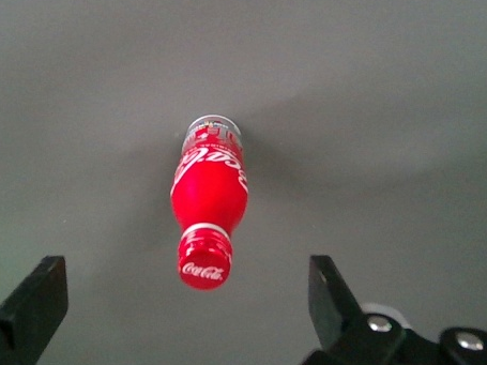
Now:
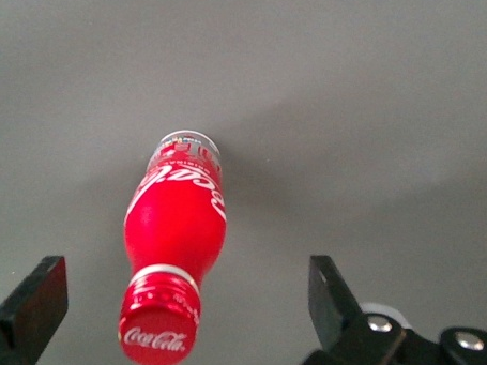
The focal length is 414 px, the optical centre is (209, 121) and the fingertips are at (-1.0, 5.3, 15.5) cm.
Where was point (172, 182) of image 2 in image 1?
[209, 162]
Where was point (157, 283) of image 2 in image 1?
[203, 235]
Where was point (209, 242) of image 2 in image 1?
[236, 208]
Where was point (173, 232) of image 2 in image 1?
[211, 201]
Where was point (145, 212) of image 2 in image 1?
[189, 185]
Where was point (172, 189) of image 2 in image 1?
[209, 168]
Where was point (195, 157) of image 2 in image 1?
[224, 141]
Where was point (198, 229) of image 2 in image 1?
[228, 199]
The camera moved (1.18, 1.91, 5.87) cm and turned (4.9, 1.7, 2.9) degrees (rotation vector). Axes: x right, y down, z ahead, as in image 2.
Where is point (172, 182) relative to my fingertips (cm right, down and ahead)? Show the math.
Same point in image 1: (209, 162)
Lens distortion: small
Without the rotation = (209, 162) rotated by (-4.9, -1.7, -2.9) degrees = (200, 198)
Parallax in x = 200 - 172 = 28 px
Pixels from centre = 200 - 209 = -9 px
Depth = (focal length * move right - pixels from centre * move ahead) / parallax = (414 * 1.18 - (-9) * 5.87) / 28 = (488.52 - (-52.83)) / 28 = 541.35 / 28 = 19.3 cm
Right of the camera = (x - centre x) * depth / focal length = (172 - 209) * 19.3 / 414 = -1.7 cm
Down from the camera = (y - centre y) * depth / focal length = (182 - 121) * 19.3 / 414 = 2.8 cm
From the fingertips = (right, down, depth) - fingertips = (-1.7, 2.8, 19.3) - (-1.0, 5.3, 15.5) = (-0.7, -2.5, 3.8) cm
Is that point where the fingertips would close? no
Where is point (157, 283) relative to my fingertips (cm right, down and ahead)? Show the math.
Same point in image 1: (203, 235)
Lens distortion: small
Without the rotation = (203, 235) rotated by (-4.9, -1.7, -2.9) degrees = (197, 275)
Parallax in x = 197 - 157 = 40 px
Pixels from centre = 197 - 209 = -12 px
Depth = (focal length * move right - pixels from centre * move ahead) / parallax = (414 * 1.18 - (-12) * 5.87) / 40 = (488.52 - (-70.44)) / 40 = 558.96 / 40 = 14.0 cm
Right of the camera = (x - centre x) * depth / focal length = (157 - 209) * 14.0 / 414 = -1.8 cm
Down from the camera = (y - centre y) * depth / focal length = (283 - 121) * 14.0 / 414 = 5.5 cm
From the fingertips = (right, down, depth) - fingertips = (-1.8, 5.5, 14.0) - (-1.0, 5.3, 15.5) = (-0.8, 0.2, -1.5) cm
Is that point where the fingertips would close? yes
